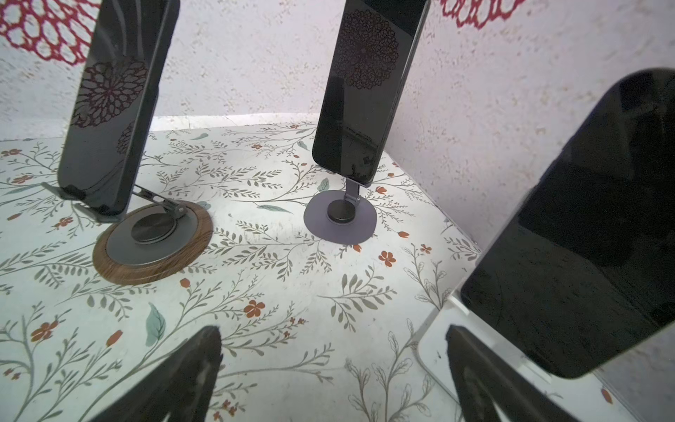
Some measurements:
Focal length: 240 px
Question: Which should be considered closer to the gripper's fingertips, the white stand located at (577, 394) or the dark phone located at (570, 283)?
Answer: dark phone

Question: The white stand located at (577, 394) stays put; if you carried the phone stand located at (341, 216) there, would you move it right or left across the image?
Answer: right

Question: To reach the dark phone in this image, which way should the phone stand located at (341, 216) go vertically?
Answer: down

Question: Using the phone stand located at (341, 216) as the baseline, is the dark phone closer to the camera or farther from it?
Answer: closer

